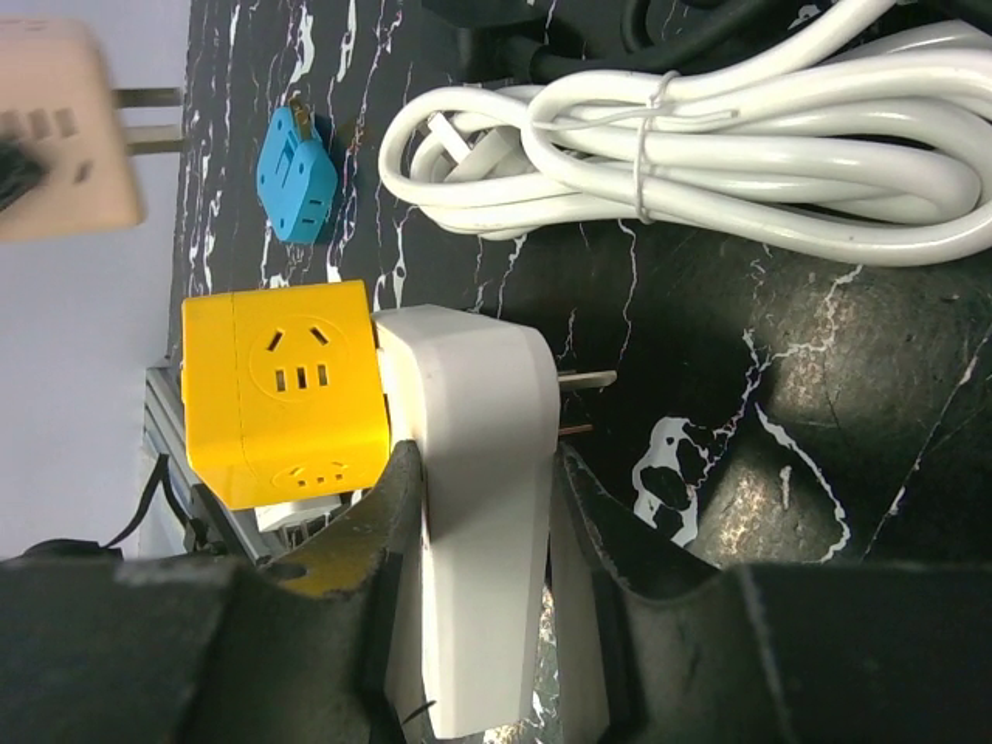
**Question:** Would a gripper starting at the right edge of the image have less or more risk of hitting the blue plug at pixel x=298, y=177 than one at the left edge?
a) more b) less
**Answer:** b

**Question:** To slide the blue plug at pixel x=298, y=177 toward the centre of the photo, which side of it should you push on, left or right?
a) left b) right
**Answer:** a

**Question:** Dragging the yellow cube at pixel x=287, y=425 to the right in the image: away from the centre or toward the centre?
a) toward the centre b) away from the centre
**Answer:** a

